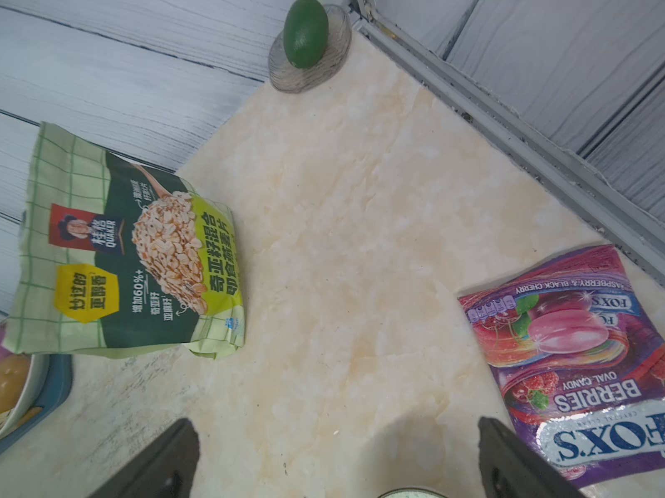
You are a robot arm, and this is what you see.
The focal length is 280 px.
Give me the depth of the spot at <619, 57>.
226 millimetres
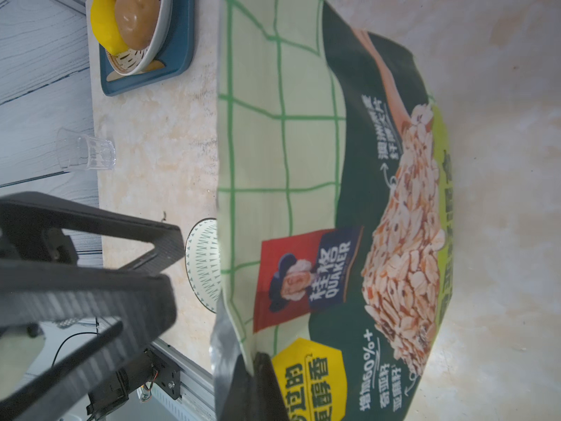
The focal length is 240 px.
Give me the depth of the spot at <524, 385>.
196 millimetres
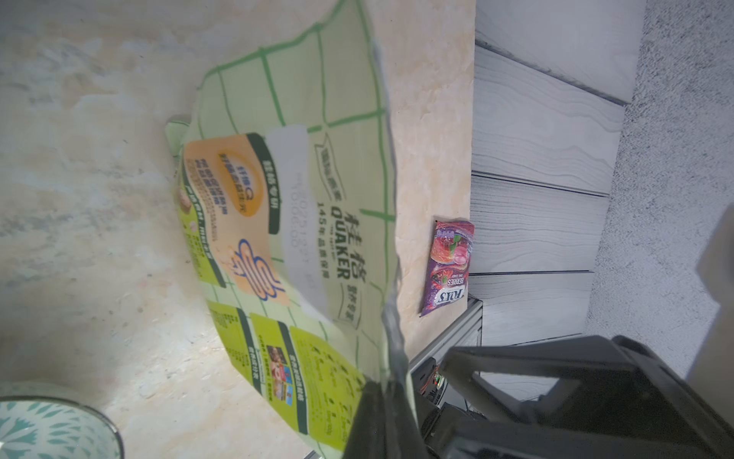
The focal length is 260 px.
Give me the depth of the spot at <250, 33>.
212 millimetres
